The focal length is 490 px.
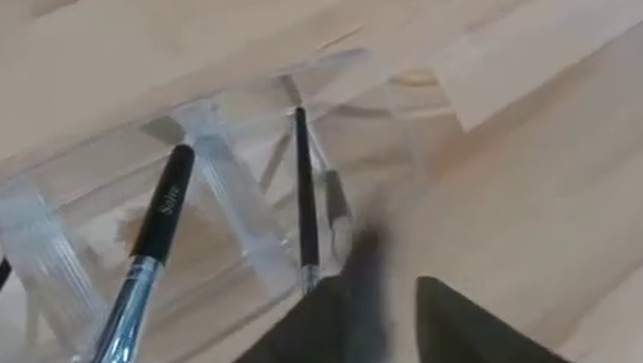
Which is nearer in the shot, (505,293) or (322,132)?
(322,132)

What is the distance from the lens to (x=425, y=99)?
26.6cm

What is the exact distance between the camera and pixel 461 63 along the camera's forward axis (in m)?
0.275

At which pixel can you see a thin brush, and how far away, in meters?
[305,199], 0.239 meters

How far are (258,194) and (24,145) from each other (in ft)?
0.326

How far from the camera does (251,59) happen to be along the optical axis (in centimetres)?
23.7

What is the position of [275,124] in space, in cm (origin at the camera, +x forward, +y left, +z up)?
(23.8, 2.2, 2.7)

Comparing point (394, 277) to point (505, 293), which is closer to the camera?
point (394, 277)

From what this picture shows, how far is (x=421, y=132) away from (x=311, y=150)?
64mm

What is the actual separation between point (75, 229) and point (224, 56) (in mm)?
102

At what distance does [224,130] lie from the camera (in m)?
0.230

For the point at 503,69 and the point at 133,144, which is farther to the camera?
the point at 503,69

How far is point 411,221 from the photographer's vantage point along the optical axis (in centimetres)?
25.7

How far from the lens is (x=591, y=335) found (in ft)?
0.952

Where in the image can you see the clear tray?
[58, 242]

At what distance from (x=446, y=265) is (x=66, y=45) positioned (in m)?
0.211

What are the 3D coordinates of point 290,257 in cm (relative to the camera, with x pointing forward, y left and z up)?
(23.4, 1.5, -3.7)

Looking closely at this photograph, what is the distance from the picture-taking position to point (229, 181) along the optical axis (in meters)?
0.229

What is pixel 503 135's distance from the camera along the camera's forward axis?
0.280m
